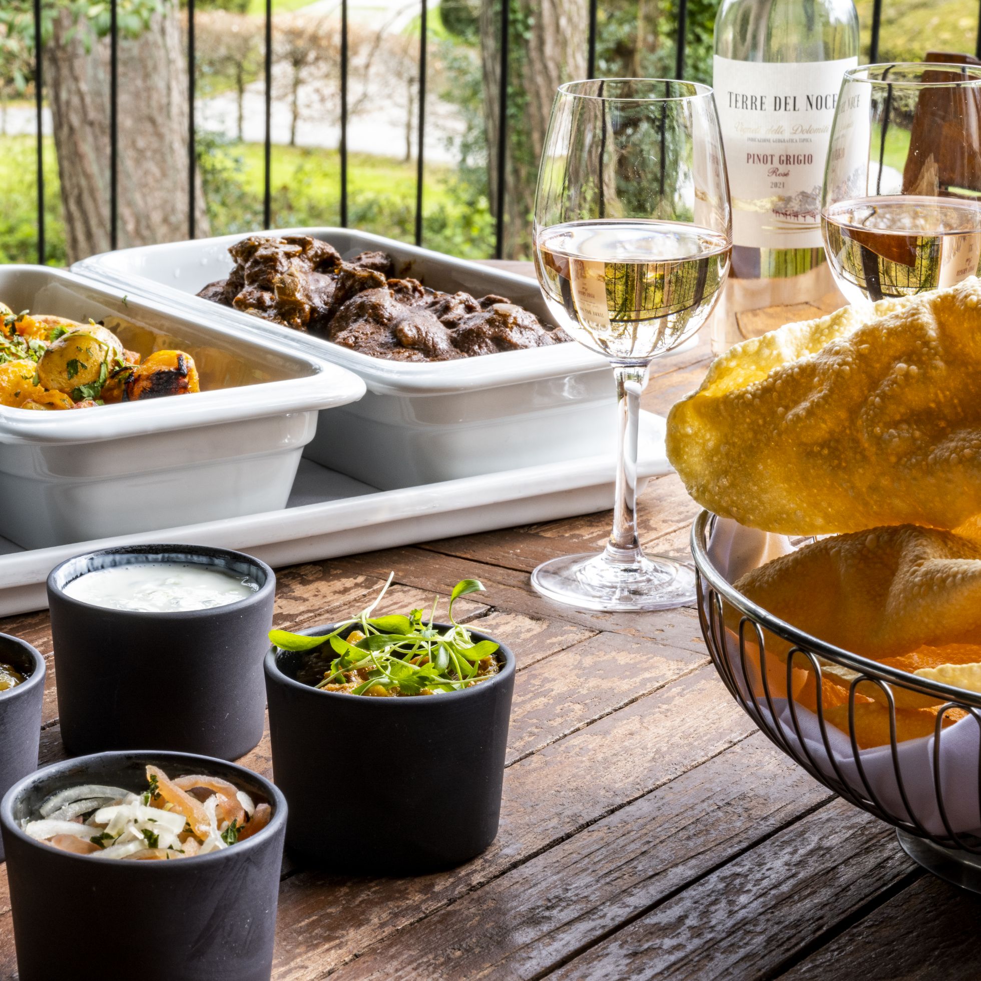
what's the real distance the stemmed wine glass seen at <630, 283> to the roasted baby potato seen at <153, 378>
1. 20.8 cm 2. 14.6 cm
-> 1
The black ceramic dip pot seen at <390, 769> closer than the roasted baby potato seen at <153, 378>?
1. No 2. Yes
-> 2
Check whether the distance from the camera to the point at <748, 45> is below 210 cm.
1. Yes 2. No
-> 1
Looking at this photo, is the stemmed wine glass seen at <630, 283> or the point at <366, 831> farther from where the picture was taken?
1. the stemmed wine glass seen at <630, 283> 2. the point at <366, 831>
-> 1
